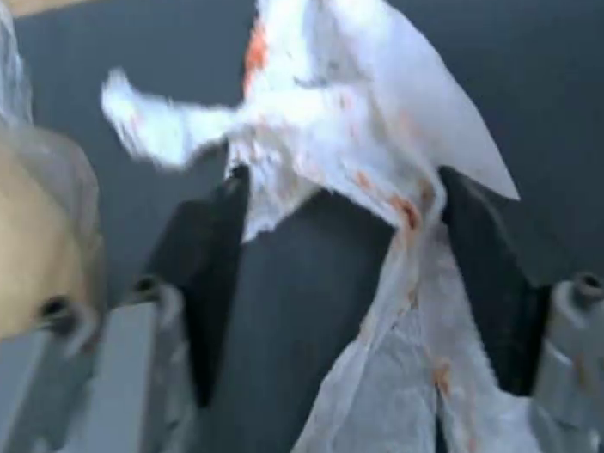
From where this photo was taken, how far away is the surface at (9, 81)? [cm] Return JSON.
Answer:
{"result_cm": 15.2}
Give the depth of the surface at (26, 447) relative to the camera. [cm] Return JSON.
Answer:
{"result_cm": 6.4}
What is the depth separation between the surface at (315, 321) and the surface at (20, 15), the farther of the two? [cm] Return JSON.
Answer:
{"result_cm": 3.7}
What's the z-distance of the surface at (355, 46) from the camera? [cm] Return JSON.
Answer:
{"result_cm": 13.9}
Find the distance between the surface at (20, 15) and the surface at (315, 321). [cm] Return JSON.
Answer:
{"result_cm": 14.8}
